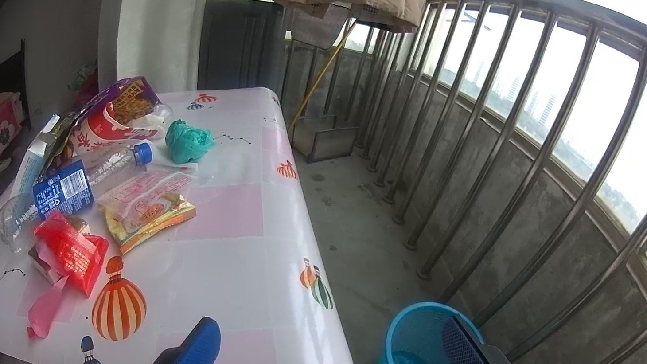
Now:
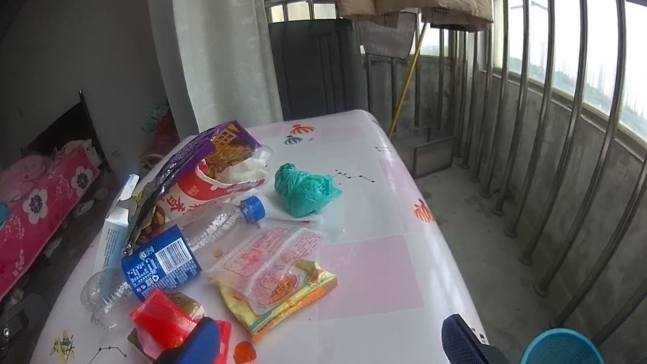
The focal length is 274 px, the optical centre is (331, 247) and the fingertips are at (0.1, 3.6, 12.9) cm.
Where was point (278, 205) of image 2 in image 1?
[165, 154]
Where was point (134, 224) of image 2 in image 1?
[49, 155]
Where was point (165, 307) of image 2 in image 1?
[60, 222]
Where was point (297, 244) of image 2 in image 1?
[170, 182]
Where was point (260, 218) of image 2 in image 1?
[147, 162]
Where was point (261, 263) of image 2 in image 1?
[139, 193]
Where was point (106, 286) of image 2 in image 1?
[18, 210]
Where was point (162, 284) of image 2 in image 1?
[61, 208]
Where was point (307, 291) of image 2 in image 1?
[169, 215]
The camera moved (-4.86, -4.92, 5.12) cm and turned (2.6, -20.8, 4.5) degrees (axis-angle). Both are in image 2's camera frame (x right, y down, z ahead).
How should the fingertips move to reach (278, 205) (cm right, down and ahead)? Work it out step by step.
Same point in image 1: (165, 154)
Lens distortion: too large to triangulate
Estimated depth ≈ 35.2 cm
Right of the camera = (x - centre x) · depth / focal length = (278 - 331) · 35.2 / 274 = -6.8 cm
Down from the camera = (y - centre y) · depth / focal length = (205 - 247) · 35.2 / 274 = -5.4 cm
Offset = (right, down, depth) - fingertips = (-6.8, -5.4, 35.2) - (0.1, 3.6, 12.9) = (-6.9, -9.0, 22.3) cm
Would the fingertips close on that exact spot? no
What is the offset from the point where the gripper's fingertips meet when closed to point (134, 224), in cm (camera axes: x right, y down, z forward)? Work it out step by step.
Same point in image 1: (49, 155)
Lens distortion: too large to triangulate
Estimated depth ≈ 22.0 cm
Right of the camera ≈ -19.5 cm
Down from the camera ≈ -2.2 cm
Offset = (right, down, depth) - fingertips = (-19.5, -2.2, 22.0) - (0.1, 3.6, 12.9) = (-19.6, -5.8, 9.1) cm
Would the fingertips close on that exact spot? no
